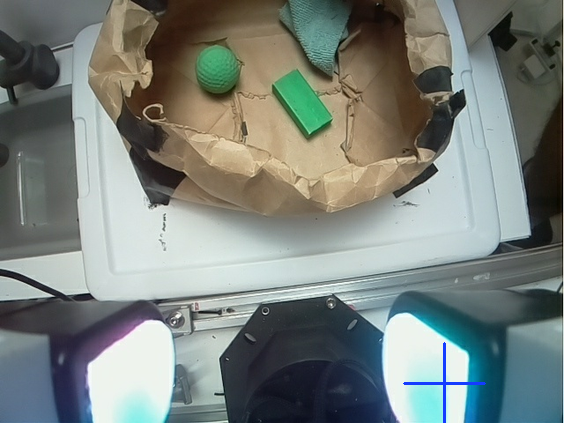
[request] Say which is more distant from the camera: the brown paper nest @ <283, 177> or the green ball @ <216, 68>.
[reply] The green ball.
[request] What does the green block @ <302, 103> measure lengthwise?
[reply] 2.5in.
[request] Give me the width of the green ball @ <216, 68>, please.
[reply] 1.6in.
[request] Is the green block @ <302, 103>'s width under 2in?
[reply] Yep.
